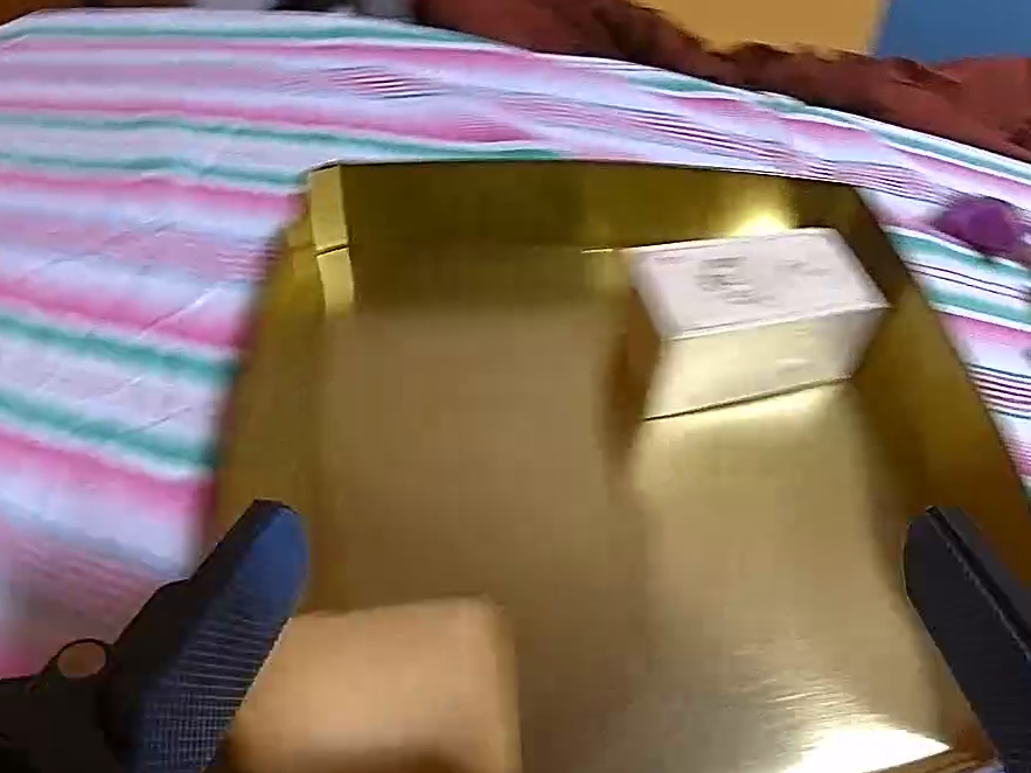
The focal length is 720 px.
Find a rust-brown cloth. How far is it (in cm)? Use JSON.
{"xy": [1014, 108], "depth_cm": 64.6}
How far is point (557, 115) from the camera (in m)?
0.453
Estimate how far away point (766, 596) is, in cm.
24.4
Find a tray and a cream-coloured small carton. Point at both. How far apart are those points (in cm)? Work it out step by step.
Tray: pixel (728, 666), depth ≈ 22.3 cm
Cream-coloured small carton: pixel (735, 318), depth ≈ 27.3 cm
Difference across the image ≈ 12.0 cm
Depth difference = 27.3 − 22.3 = 5.0 cm
Total distance = √(difference across the image² + depth difference²) = √(12.0² + 5.0²) = 13.0 cm
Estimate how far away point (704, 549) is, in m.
0.256
